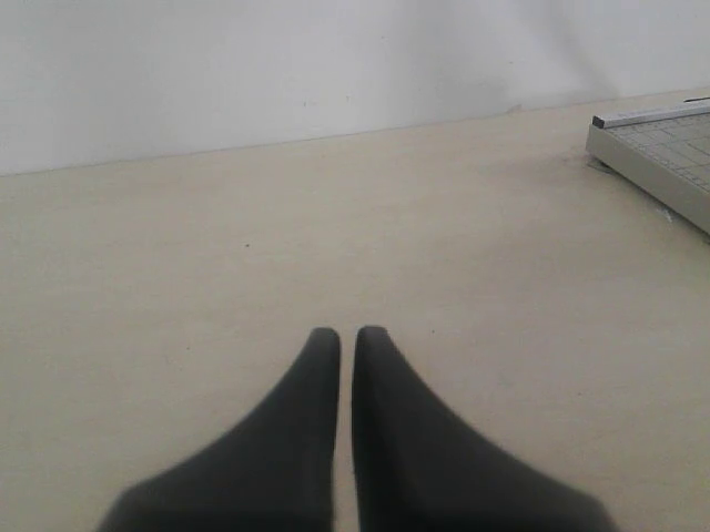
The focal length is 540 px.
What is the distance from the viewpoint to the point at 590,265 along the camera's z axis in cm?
43.4

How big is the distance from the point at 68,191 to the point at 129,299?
0.23 m

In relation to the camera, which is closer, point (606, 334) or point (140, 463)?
point (140, 463)

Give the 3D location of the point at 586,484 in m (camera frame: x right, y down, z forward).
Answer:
(0.118, 0.124, 0.280)

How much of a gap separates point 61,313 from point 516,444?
33.1 cm

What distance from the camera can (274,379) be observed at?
347mm

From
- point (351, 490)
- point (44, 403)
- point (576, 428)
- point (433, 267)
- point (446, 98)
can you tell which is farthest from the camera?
point (446, 98)

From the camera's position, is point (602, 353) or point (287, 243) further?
point (287, 243)

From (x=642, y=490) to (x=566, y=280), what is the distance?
0.17 meters

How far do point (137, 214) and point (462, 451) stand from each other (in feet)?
1.69

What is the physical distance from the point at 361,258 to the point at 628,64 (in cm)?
49.7

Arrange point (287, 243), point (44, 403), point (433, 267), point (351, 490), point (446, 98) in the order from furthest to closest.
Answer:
point (446, 98) → point (287, 243) → point (433, 267) → point (44, 403) → point (351, 490)

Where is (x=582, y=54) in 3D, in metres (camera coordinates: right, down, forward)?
(0.288, -0.233, 0.690)

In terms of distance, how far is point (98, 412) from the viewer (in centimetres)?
33.1

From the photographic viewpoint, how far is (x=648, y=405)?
0.32m

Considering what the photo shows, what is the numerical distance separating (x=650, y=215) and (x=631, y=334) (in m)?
0.17

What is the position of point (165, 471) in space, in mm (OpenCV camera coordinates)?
(-101, 124, 296)

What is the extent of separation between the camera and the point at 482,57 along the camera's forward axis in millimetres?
662

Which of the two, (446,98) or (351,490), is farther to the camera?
(446,98)

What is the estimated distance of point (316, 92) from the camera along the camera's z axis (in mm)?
640

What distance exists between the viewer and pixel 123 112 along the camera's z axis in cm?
60.4

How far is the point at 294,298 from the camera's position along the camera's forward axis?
1.358 feet

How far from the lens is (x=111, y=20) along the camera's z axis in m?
0.55
